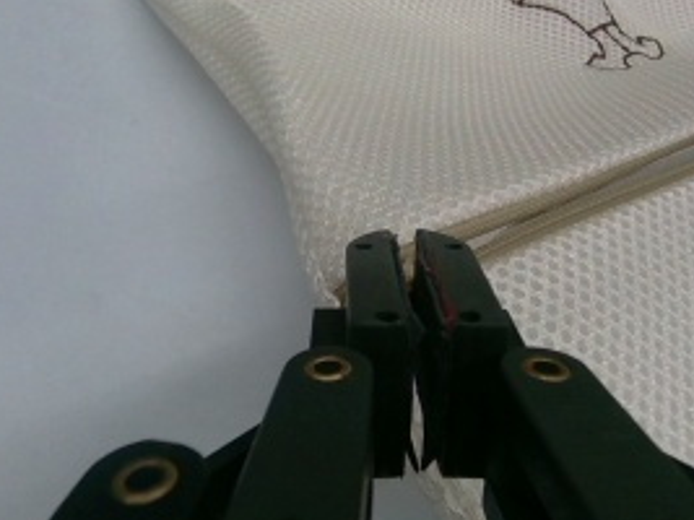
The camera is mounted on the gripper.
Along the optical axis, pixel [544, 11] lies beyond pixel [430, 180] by 8.7 cm.
